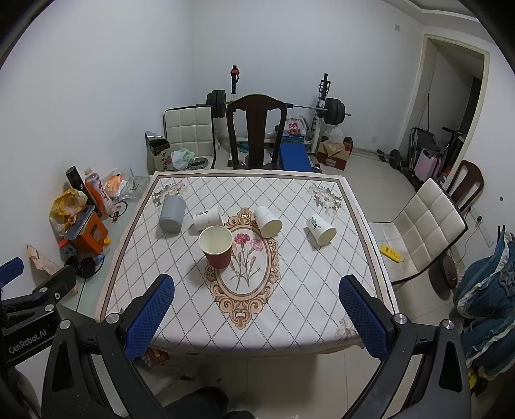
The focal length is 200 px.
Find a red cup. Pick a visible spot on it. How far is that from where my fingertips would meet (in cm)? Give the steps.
Where the fingertips would meet: at (257, 274), depth ~ 12.9 cm
Red cup: at (217, 246), depth ~ 49.7 cm
Ahead = object depth - fingertip depth = 49.7 - 12.9 = 36.8 cm
Right of the fingertips ~ -9.8 cm
Down from the fingertips ~ 3.2 cm
Straight-line distance = sqrt(ahead**2 + right**2 + down**2) = sqrt(36.8**2 + (-9.8)**2 + 3.2**2) = 38.2 cm
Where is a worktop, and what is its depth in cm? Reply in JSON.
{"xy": [322, 283], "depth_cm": 52.9}
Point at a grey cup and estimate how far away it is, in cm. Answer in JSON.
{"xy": [171, 215], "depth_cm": 58.6}
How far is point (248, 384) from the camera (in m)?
0.808
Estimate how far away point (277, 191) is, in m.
0.784
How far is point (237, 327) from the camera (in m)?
0.443
